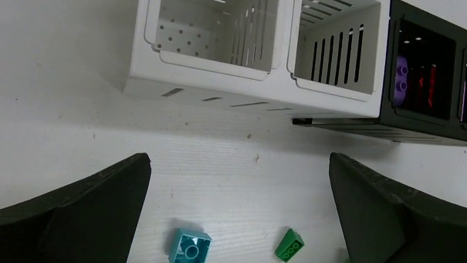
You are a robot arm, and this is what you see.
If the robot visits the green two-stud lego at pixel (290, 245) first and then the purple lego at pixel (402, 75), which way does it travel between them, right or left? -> right
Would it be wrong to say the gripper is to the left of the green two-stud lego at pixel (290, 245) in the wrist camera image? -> no
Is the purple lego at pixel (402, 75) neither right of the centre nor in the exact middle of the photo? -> no
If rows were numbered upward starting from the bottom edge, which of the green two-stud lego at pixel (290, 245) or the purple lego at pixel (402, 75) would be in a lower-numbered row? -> the green two-stud lego
